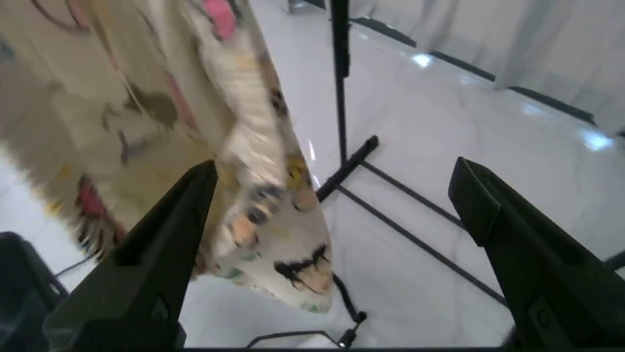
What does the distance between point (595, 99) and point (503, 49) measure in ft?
1.251

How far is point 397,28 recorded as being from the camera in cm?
161.5

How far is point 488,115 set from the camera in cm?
129.6

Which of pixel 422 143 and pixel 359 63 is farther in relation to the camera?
pixel 359 63

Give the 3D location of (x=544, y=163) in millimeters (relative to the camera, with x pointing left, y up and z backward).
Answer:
(-859, 46, -1145)

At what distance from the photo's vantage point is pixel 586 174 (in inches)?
43.32

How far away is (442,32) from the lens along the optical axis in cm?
144.6

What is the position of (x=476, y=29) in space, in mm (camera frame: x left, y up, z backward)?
(-713, 627, -1343)

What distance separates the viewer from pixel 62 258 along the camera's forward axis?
42.74 inches

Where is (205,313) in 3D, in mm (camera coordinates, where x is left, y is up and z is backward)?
(323, -425, -978)

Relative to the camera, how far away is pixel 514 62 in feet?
4.150

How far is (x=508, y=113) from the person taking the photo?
1.291 m

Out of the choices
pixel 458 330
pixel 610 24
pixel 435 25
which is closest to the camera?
pixel 458 330

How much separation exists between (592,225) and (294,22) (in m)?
1.671

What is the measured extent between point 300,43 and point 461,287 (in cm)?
140.3

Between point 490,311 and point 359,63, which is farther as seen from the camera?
point 359,63

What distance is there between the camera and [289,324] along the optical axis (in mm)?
940

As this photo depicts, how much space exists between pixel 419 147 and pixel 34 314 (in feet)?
3.949

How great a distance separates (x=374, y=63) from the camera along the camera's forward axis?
1561 mm

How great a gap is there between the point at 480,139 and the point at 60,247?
1615 mm

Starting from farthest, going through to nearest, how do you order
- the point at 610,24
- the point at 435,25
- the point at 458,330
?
the point at 435,25
the point at 610,24
the point at 458,330

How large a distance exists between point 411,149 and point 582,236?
0.610 meters
